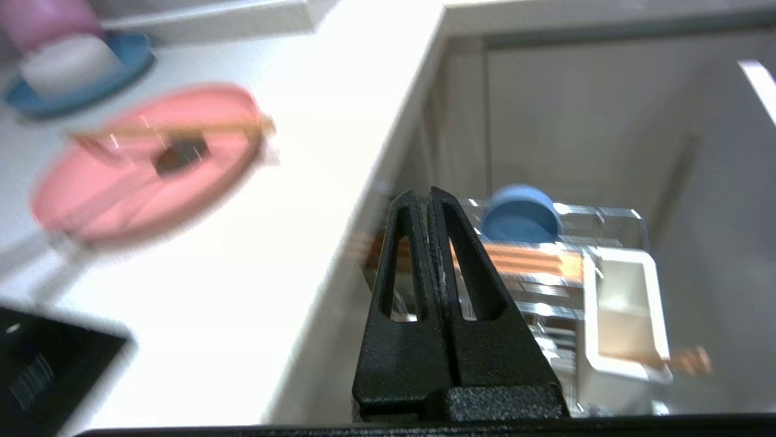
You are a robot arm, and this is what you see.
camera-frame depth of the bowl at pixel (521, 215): 55.1 centimetres.
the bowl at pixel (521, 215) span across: 10.1 centimetres.
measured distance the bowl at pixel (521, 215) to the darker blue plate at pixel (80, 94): 62.3 centimetres.
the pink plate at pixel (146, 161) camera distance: 34.8 centimetres.
